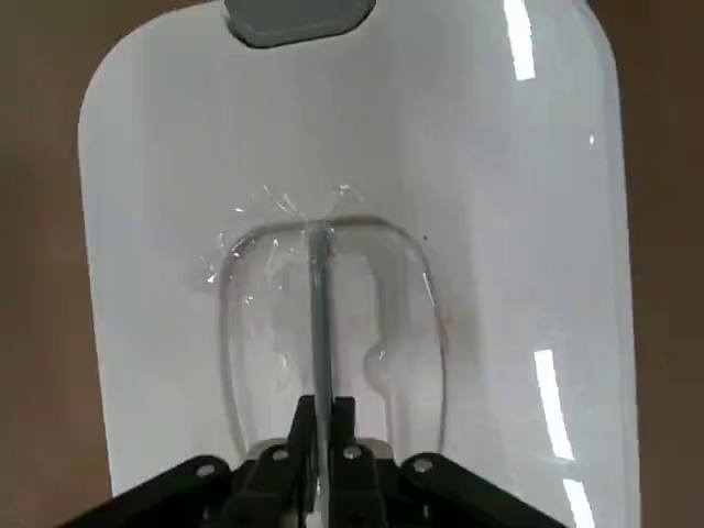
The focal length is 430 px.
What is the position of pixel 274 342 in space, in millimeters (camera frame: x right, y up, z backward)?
(-34, -33, -183)

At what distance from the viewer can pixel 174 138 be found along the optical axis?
18.4cm

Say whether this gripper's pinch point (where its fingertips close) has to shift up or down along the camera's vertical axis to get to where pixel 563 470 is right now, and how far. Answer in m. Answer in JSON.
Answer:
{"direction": "down", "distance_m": 0.024}

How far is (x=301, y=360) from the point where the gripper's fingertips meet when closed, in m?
0.033

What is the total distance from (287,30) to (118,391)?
0.177 m

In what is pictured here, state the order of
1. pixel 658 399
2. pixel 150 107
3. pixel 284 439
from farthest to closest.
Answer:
pixel 150 107, pixel 658 399, pixel 284 439

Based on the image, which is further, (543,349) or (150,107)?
(150,107)

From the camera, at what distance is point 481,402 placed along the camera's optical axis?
166 mm

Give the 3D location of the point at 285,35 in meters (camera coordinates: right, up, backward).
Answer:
(-0.027, 0.093, -0.170)

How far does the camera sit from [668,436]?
155mm

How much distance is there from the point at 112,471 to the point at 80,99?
0.176m

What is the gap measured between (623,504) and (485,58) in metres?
0.175

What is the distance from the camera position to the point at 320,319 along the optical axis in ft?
0.583

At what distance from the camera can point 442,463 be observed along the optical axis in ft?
0.333

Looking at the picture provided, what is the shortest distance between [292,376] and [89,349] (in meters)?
0.102

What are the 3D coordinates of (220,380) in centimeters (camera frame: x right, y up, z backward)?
(-5.9, -5.1, -18.8)

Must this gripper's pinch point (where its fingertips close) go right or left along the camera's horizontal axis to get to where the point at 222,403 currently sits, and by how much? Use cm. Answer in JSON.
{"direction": "left", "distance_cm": 5.0}

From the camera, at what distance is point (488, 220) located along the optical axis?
0.526 feet

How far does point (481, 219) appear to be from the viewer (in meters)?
0.161

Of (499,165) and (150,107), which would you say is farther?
(150,107)

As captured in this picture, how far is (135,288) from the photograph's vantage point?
19.3 centimetres

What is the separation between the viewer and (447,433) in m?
0.169

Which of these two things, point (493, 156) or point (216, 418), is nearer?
point (493, 156)

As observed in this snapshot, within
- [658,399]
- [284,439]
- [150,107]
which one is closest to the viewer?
[284,439]

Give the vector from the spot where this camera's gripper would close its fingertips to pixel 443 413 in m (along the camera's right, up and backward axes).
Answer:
(0.044, -0.004, -0.013)

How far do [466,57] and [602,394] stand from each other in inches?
5.34

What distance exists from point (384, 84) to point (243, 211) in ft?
0.253
